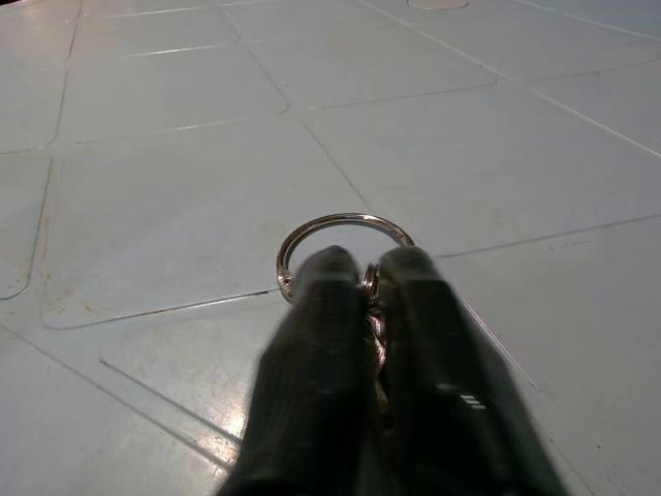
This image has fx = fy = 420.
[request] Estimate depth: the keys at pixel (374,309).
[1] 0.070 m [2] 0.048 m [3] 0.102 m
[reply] [3]
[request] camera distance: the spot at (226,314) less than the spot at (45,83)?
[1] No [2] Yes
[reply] [2]
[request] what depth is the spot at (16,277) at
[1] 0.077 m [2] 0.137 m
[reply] [2]
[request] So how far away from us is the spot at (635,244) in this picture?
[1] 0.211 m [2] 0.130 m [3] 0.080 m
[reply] [2]
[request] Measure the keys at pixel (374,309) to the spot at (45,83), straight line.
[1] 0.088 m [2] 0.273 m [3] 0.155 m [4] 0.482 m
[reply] [2]
